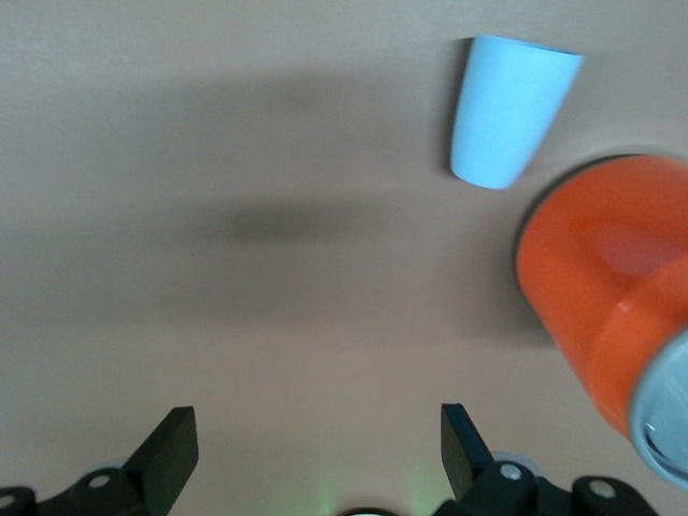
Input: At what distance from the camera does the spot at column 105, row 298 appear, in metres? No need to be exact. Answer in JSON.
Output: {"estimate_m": 0.48}
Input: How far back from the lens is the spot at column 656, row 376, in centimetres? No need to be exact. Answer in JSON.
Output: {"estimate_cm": 25}
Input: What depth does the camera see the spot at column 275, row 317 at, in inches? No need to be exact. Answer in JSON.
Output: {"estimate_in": 19}
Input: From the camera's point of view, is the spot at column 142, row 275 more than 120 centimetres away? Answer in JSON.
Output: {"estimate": false}
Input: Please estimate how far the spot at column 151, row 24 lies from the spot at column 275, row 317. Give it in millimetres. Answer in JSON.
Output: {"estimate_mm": 306}
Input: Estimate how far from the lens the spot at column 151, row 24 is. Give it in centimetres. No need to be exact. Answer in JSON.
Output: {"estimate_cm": 34}
